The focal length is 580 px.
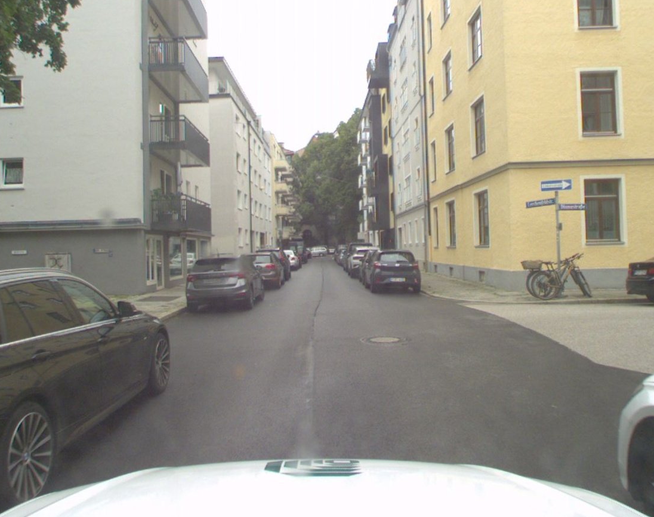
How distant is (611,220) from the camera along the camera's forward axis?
18775mm

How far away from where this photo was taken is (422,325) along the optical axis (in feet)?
34.8

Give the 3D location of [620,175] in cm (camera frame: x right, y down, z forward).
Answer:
(898, -254, 1811)

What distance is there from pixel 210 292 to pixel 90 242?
691cm

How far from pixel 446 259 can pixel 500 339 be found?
60.3 ft

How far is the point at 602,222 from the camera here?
18.3m

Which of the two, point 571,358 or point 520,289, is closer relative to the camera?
point 571,358

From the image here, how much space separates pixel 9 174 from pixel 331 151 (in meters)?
60.6

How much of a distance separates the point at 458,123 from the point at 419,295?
8.52 meters

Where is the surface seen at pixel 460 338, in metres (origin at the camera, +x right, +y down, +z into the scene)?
(2.06, 1.22, 9.16)

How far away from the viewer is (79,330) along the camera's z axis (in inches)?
176

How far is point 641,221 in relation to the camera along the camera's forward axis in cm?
1813

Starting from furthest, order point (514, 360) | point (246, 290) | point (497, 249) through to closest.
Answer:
point (497, 249) > point (246, 290) > point (514, 360)

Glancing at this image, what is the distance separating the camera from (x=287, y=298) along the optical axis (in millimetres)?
17762

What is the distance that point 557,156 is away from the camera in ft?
59.2

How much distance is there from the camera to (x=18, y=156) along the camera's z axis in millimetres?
19018

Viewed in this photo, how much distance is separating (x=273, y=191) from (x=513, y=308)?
182 feet

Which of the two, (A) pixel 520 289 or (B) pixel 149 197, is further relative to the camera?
(B) pixel 149 197

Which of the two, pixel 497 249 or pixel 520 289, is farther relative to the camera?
pixel 497 249

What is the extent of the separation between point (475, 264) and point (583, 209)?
668cm

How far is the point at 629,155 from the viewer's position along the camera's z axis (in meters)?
18.1

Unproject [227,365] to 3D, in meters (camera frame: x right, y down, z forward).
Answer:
(-1.32, 1.37, 7.57)

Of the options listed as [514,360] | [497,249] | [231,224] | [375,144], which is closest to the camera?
[514,360]
